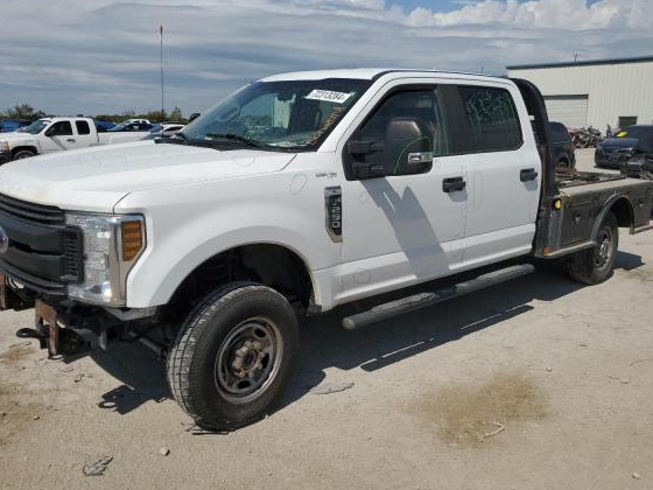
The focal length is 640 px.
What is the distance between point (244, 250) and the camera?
393 cm

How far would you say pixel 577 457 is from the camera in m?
3.50

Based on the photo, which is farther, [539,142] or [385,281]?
[539,142]

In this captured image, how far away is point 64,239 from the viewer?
327 centimetres

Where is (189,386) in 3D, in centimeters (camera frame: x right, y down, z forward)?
(-74, 76, 344)

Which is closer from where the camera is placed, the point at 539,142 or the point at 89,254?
the point at 89,254

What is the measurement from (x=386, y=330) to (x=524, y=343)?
1116mm

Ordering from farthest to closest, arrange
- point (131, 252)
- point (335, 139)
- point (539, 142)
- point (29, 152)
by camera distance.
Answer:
1. point (29, 152)
2. point (539, 142)
3. point (335, 139)
4. point (131, 252)

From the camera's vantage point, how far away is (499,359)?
4849mm

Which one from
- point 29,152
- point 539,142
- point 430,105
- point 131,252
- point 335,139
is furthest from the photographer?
point 29,152

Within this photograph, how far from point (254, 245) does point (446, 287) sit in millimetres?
1829

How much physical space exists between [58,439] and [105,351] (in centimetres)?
123

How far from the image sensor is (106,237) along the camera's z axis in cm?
312

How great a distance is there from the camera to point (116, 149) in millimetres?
4414

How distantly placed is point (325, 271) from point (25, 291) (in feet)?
6.20

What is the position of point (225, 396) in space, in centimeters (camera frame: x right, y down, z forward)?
(-58, 87, 368)

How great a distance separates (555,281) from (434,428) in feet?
12.6

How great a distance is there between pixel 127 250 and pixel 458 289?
273 cm

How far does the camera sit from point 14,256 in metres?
3.59

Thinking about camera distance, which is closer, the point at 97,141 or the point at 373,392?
the point at 373,392

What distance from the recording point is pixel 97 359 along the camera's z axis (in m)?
4.63

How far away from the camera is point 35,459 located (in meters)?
3.38

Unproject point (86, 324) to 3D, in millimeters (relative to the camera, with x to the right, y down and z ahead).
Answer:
(-1317, 439, 3501)
